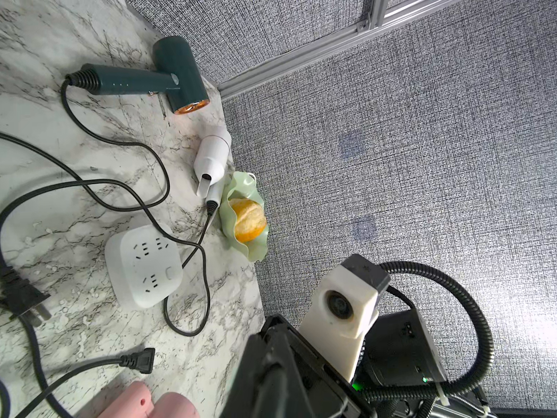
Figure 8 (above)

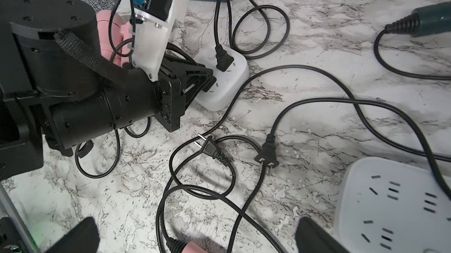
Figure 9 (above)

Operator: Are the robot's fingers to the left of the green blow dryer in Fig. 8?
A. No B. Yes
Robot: A. No
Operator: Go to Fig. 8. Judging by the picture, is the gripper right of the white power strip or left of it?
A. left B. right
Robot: B. right
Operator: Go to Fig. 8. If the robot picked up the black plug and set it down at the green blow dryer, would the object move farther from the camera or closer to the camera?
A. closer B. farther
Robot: B. farther
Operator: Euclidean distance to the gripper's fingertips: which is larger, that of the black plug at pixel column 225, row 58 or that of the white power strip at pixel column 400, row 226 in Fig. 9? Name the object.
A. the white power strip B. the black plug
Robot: B. the black plug
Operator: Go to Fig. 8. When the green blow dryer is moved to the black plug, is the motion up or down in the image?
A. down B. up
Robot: A. down
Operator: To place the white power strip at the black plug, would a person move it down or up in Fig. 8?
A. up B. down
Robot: B. down
